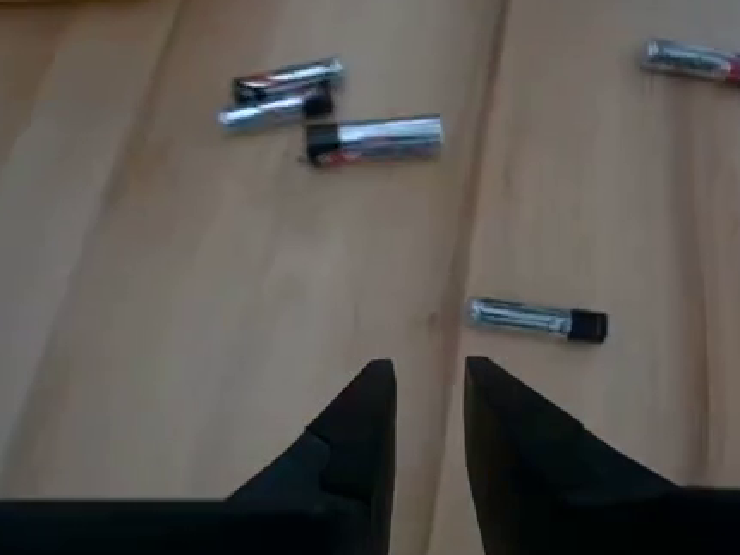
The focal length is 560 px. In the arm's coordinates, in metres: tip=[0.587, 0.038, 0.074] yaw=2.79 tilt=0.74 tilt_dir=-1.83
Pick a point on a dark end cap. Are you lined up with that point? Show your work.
Dark end cap: pixel (588, 322)
Spot straight below the gripper: (414, 427)
Gap right in the picture ≈ 0.056 m
Gap up in the picture ≈ 0.032 m
Picture right, in the arm's axes = (cos(yaw), sin(yaw)) = (cos(2.79), sin(2.79)) = (-0.939, 0.344)
Picture up, in the arm's axes = (-sin(yaw), cos(yaw)) = (-0.344, -0.939)
Move = gap right × picture right + gap up × picture up = 0.056 × (-0.939, 0.344) + 0.032 × (-0.344, -0.939) = (-0.064, -0.011) m
Target = tip + move = (0.587, 0.038) + (-0.064, -0.011) = (0.523, 0.027) m
Distance to move = √((-0.064)² + (-0.011)²) = 0.065 m
Lined up (within 0.02 m)? 0.065 ≥ 0.02, so no
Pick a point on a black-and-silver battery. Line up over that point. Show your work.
Black-and-silver battery: pixel (397, 138)
Spot straight below the gripper: (414, 427)
Gap right in the picture ≈ -0.002 m
Gap up in the picture ≈ 0.099 m
Picture right, in the arm's axes = (cos(yaw), sin(yaw)) = (cos(2.79), sin(2.79)) = (-0.939, 0.344)
Picture up, in the arm's axes = (-sin(yaw), cos(yaw)) = (-0.344, -0.939)
Move = gap right × picture right + gap up × picture up = -0.002 × (-0.939, 0.344) + 0.099 × (-0.344, -0.939) = (-0.032, -0.094) m
Target = tip + move = (0.587, 0.038) + (-0.032, -0.094) = (0.555, -0.056) m
Distance to move = √((-0.032)² + (-0.094)²) = 0.099 m
Lined up already (within 0.02 m)? 0.099 ≥ 0.02, so no
